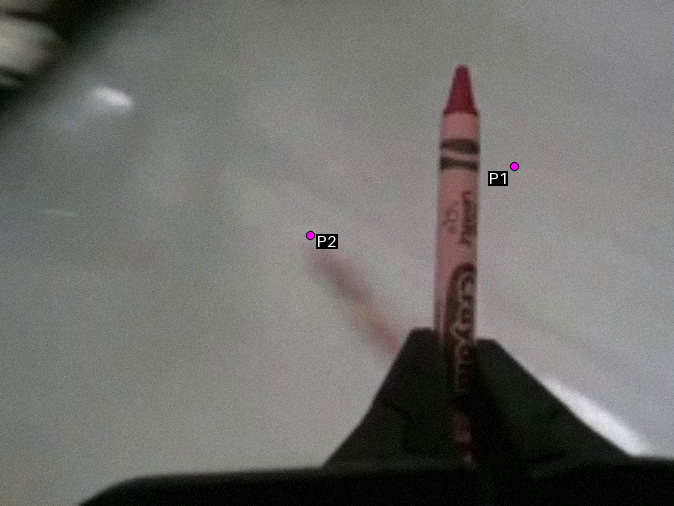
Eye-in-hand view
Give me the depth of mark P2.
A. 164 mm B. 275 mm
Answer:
B.
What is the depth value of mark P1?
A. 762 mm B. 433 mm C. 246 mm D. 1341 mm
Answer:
C.
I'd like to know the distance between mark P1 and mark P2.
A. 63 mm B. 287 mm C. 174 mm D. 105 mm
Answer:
D.
